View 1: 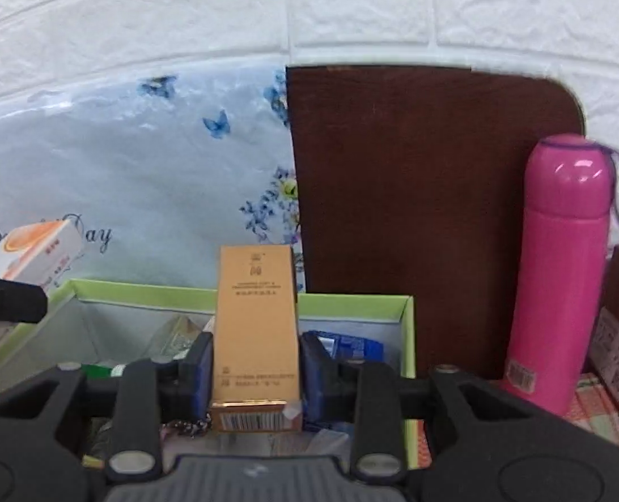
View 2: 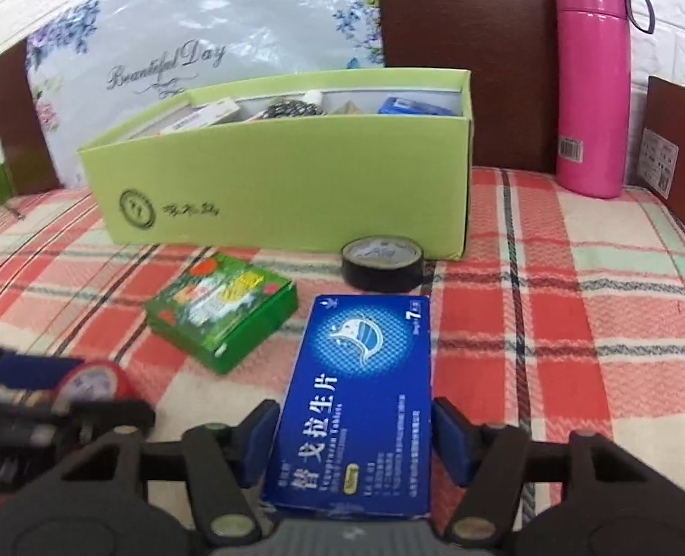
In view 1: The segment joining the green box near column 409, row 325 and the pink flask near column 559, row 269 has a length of 4 inches.
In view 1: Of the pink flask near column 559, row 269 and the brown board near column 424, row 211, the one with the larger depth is the brown board.
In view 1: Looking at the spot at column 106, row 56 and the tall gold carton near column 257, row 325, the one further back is the spot at column 106, row 56.
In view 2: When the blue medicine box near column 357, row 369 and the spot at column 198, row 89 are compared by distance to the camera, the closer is the blue medicine box near column 357, row 369.
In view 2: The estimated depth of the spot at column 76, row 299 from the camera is 10 inches.
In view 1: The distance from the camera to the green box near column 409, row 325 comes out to 10 inches.
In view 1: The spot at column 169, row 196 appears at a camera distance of 12 inches.
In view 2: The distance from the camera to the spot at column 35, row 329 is 9 inches.
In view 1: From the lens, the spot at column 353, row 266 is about 12 inches away.
